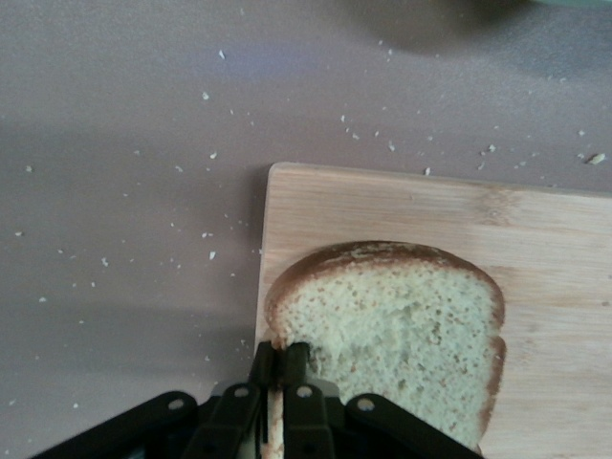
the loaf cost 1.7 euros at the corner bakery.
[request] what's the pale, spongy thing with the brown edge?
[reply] a slice of bread
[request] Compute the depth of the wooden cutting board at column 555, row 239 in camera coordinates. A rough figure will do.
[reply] About 7 in
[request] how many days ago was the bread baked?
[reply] i can't tell from the photo when it was baked.
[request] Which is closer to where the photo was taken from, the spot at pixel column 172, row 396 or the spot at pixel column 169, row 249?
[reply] The spot at pixel column 172, row 396
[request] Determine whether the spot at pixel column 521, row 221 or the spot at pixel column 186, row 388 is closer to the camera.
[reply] The spot at pixel column 521, row 221
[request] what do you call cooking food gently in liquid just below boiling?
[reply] simmering
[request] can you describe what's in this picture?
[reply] a black gripper is at the edge of a slice of bread on a light wooden board, with crumbs scattered over the greyish surface around it.
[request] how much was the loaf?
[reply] 1.7 euros
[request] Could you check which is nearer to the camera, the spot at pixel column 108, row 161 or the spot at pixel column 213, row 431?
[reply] The spot at pixel column 213, row 431
